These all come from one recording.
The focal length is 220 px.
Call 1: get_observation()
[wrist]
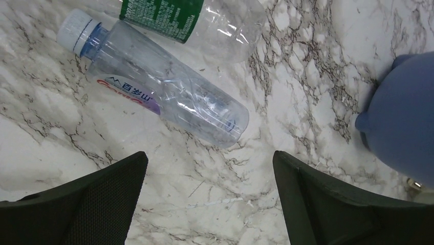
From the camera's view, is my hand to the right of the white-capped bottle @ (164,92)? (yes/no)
yes
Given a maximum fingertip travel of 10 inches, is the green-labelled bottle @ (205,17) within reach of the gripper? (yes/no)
yes
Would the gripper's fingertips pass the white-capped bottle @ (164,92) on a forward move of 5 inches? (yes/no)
yes
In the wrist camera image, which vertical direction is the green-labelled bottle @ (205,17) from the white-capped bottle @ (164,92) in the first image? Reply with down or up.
up
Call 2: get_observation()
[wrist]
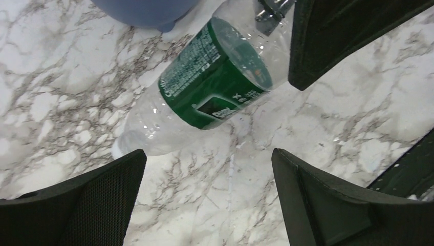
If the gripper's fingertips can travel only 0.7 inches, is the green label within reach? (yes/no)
no
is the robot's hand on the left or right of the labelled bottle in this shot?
left
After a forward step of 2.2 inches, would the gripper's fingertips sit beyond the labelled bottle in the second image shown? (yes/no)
yes
